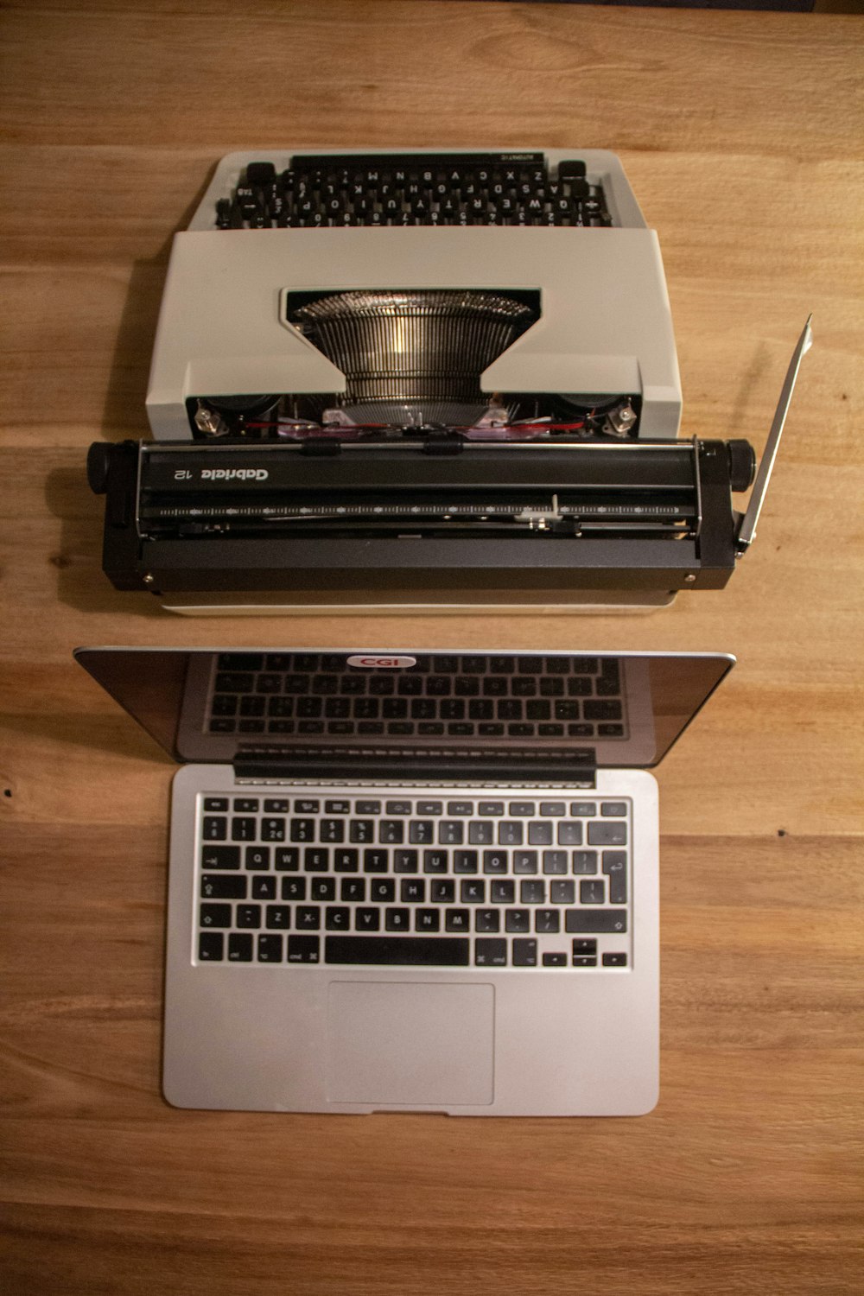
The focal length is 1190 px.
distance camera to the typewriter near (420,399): 68.4 cm
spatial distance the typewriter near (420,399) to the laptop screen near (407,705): 17.6 cm
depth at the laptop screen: 66.6 cm
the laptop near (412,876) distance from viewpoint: 71.6 cm
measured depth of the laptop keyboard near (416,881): 71.5 cm
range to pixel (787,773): 72.6 cm
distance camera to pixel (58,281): 77.6 cm
